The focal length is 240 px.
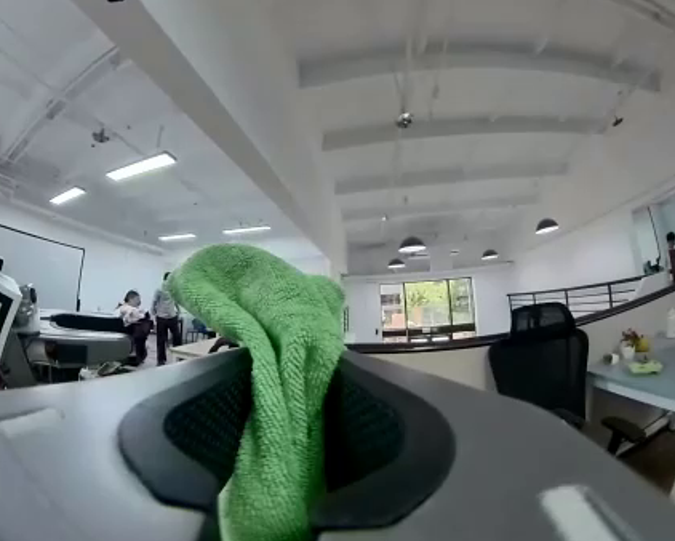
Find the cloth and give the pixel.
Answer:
(274, 364)

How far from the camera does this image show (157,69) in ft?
1.97

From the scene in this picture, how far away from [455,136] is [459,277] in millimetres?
4582

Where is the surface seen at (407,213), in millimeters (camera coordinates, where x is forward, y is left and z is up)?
(6043, -1798, 1409)

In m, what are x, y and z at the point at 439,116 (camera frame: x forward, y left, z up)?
(3.117, -1.606, 2.230)

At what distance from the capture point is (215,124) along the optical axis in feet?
3.31

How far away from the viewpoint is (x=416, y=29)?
1.67 meters

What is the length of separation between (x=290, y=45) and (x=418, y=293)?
685.6 cm

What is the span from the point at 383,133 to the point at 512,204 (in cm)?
450.2

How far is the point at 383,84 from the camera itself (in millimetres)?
2454

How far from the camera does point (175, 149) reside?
10.164 feet

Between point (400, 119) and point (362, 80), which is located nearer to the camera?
point (400, 119)

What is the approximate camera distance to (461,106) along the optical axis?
2911 mm

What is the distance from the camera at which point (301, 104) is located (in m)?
2.49

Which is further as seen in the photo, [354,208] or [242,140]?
[354,208]

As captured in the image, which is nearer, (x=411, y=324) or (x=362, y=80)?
(x=362, y=80)

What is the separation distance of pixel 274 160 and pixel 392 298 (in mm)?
6382

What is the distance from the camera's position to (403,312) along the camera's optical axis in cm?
729.5
